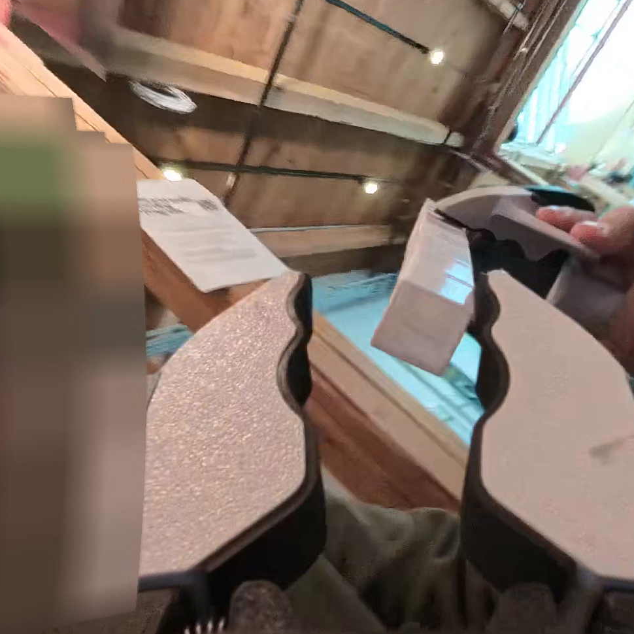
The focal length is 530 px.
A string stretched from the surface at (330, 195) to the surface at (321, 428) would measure 4.157 metres.
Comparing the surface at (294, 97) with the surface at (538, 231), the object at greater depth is the surface at (294, 97).
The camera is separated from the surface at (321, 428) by 1.077 metres.
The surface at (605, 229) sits 0.207 metres from the camera.
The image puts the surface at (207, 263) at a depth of 1.225 metres.
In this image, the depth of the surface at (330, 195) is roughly 4.994 metres.
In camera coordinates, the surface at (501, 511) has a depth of 0.067 metres.
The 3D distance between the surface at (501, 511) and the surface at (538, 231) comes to 0.175 metres.
